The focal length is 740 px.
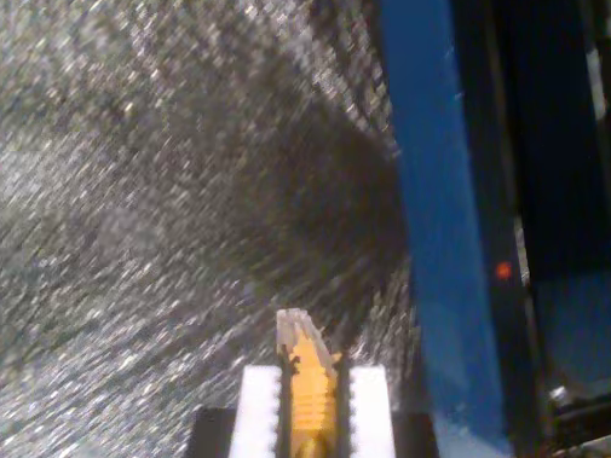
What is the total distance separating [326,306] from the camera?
1.479 feet

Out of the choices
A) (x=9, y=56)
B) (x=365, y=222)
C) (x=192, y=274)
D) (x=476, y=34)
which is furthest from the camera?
(x=476, y=34)

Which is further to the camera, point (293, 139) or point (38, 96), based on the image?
point (293, 139)

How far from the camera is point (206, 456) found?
0.668 ft

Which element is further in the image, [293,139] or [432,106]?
[432,106]

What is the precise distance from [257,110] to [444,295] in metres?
0.197

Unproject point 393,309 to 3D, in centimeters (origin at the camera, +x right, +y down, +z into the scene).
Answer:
(5.6, 5.2, 47.0)

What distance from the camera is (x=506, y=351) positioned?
0.539 meters

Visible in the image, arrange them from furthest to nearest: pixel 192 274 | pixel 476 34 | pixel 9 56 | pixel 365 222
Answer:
pixel 476 34
pixel 365 222
pixel 192 274
pixel 9 56

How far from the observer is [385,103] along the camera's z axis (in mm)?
478

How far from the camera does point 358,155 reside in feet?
1.538

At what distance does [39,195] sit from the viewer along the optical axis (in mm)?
389

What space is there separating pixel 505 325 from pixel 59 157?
12.89 inches

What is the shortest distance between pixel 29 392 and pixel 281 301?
14.4cm

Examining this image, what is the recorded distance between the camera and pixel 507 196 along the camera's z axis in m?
0.520

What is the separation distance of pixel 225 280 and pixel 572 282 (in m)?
0.266

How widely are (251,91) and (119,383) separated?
183mm

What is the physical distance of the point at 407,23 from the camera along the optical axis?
52.1 cm

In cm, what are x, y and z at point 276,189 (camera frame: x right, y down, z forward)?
(-1.8, -2.4, 44.4)

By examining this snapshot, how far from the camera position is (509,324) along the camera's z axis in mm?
532

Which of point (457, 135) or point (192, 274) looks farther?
point (457, 135)

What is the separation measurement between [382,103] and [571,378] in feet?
0.805

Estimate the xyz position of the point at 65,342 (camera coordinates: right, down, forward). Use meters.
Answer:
(-0.125, 0.059, 0.390)
